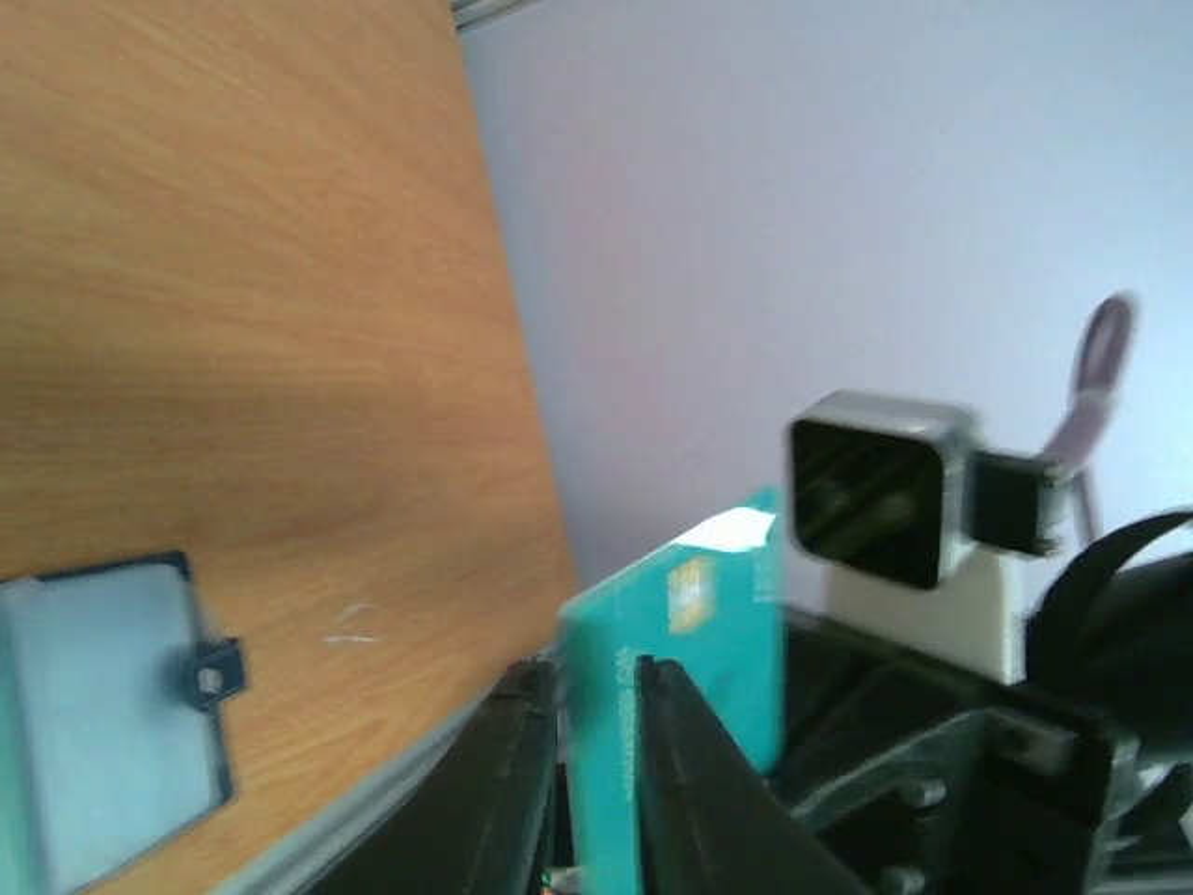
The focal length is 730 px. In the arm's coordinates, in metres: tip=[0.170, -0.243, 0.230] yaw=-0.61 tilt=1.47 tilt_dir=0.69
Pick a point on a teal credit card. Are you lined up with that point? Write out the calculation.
Teal credit card: pixel (698, 601)
Spot straight below the gripper: (567, 705)
Offset right in the picture ≈ 0.020 m
Offset up in the picture ≈ 0.026 m
Picture right, in the arm's axes = (cos(yaw), sin(yaw)) = (cos(-0.61), sin(-0.61)) = (0.820, -0.573)
Picture up, in the arm's axes = (-sin(yaw), cos(yaw)) = (0.573, 0.820)
Move = offset right × picture right + offset up × picture up = 0.020 × (0.820, -0.573) + 0.026 × (0.573, 0.820) = (0.031, 0.010) m
New position = tip + move = (0.170, -0.243) + (0.031, 0.010) = (0.201, -0.233) m
Distance to move = √(0.031² + 0.010²) = 0.033 m
Lined up (within 0.02 m)? 0.033 ≥ 0.02, so no
